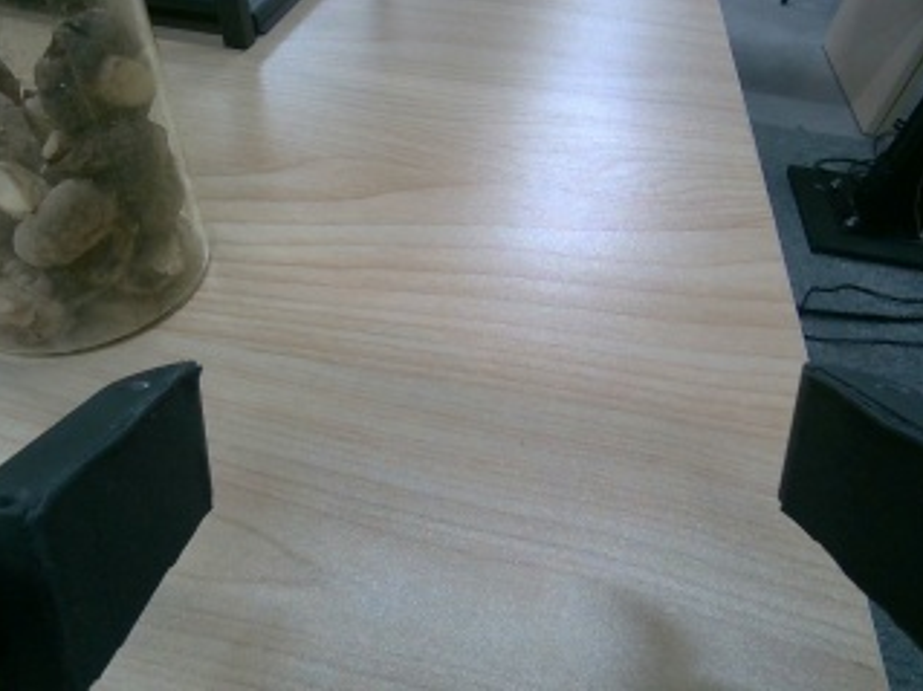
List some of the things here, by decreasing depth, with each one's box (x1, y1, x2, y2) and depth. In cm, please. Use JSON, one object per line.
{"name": "dried mushroom", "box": [14, 179, 119, 266], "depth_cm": 13.0}
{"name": "dried mushroom", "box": [35, 9, 156, 133], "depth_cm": 12.0}

